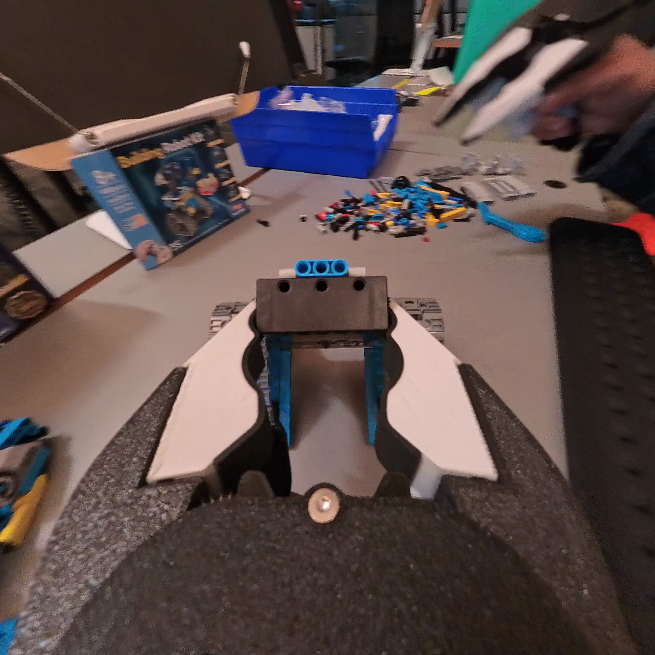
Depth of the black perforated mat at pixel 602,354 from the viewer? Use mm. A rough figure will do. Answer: 229mm
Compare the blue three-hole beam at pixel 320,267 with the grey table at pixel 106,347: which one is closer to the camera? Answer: the blue three-hole beam
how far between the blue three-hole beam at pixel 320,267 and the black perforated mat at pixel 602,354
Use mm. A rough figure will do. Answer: 259mm
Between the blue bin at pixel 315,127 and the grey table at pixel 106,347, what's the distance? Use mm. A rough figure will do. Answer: 466mm
